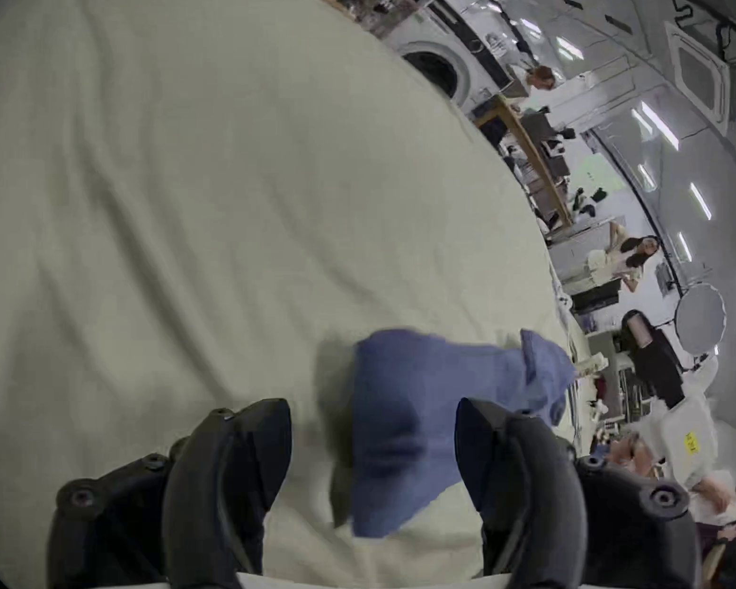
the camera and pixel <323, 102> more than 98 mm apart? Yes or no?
yes
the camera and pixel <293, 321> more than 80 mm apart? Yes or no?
yes
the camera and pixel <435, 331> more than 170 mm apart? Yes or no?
yes
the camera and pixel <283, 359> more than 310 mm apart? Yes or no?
no
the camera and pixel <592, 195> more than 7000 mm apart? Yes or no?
no
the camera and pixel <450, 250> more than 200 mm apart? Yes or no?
yes
